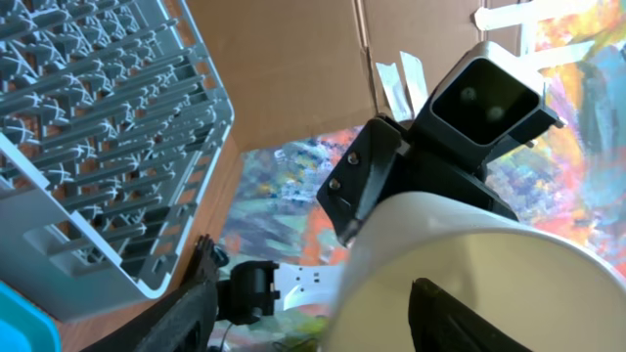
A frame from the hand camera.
- From where this photo was taken, how far away is the spot at column 486, row 98, in mm?
- roughly 170 millimeters
- Tell me the distance from the camera to the spot at column 587, row 68. (Unit: mm)
- roughly 855 millimeters
- What is the distance between the camera and the spot at column 107, row 75, in mm?
- roughly 460 millimeters
- What's the range from the camera to the spot at column 494, row 58, in mm?
- roughly 161 millimeters
- How much is the distance from the spot at column 587, row 68 to the spot at column 486, row 98, in mm?
- roughly 977 millimeters
- Tell me the distance from the viewpoint to the spot at column 88, row 56. (Unit: mm)
- roughly 417 millimeters
